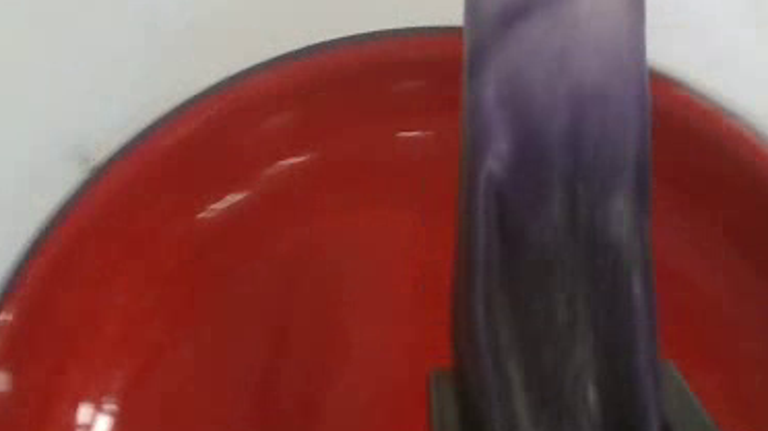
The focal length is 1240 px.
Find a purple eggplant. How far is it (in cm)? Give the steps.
Pixel: (558, 361)
Opposite edges: (461, 213), (649, 202)
Apparent span = sqrt((649 - 461)^2 + (213 - 202)^2) = 188 px
Actual span: about 2.5 cm
Depth = focal length * actual span / apparent span = 1240 * 2.5 / 188 = 16.5 cm
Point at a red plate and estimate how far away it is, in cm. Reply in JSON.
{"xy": [217, 330], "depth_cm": 34.5}
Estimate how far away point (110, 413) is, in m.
0.337
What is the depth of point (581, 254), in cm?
16.2
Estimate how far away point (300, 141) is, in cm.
35.0
